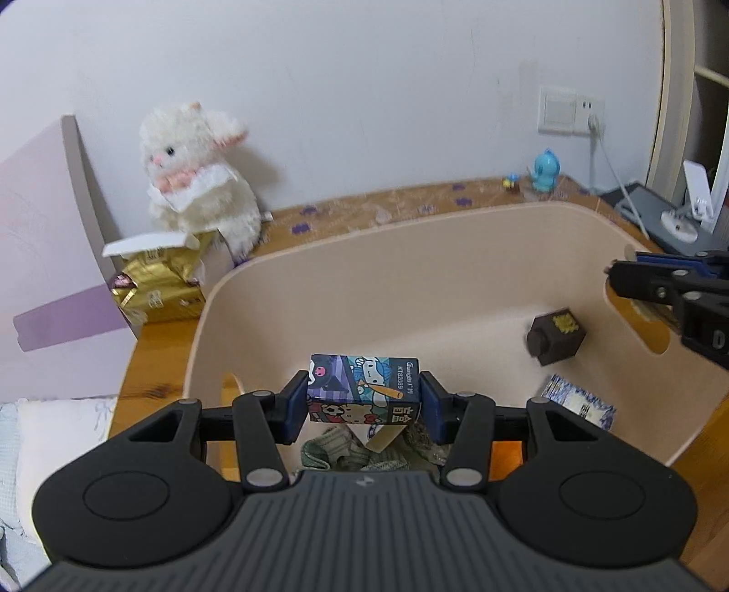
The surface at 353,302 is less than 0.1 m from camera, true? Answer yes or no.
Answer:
no
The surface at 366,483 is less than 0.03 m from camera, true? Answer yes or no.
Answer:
no
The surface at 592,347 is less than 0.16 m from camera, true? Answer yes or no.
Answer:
no
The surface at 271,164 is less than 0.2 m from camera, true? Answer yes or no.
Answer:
no
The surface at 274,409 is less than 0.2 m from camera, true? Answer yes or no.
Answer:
yes
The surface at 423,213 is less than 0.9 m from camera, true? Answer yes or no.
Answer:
yes
